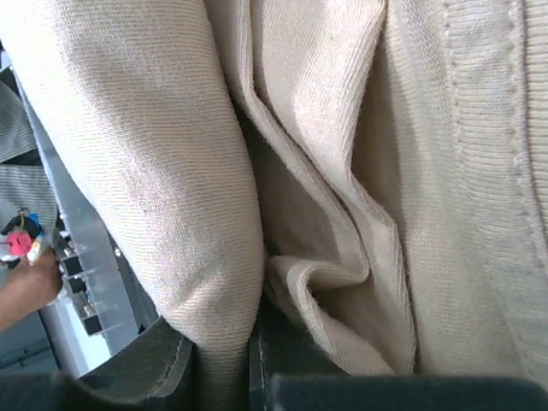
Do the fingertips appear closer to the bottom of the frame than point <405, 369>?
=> No.
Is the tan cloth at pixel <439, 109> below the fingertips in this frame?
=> No.
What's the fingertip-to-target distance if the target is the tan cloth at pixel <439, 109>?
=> It measures 8.9cm.
